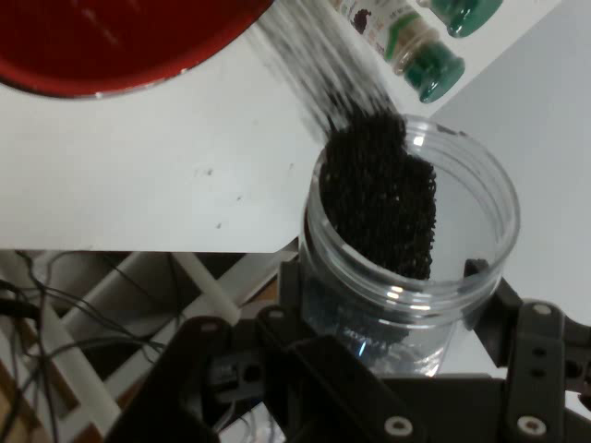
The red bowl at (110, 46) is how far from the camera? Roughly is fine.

0.23 m.

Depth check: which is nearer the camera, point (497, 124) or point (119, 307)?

Point (497, 124).

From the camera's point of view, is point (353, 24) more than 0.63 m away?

No.

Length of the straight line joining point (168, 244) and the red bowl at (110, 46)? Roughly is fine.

0.35 m.

